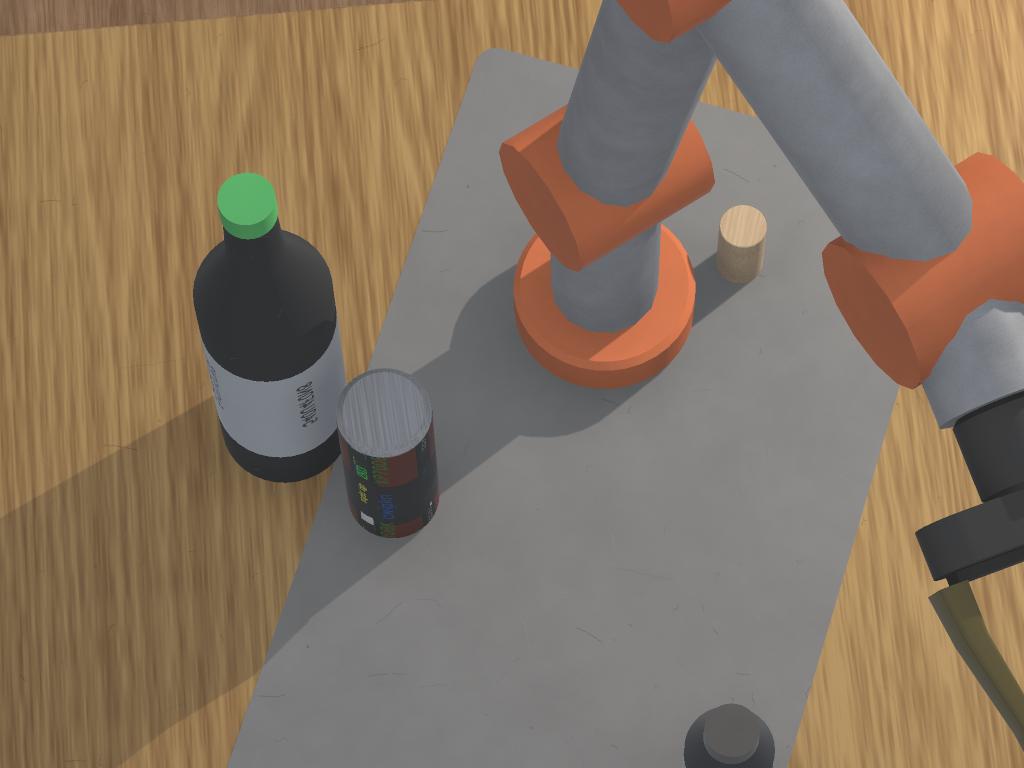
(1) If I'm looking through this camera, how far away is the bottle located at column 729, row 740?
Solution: ~2.06 metres
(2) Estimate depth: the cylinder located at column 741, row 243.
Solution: ~2.24 metres
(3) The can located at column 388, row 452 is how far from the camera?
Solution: ~2.10 metres
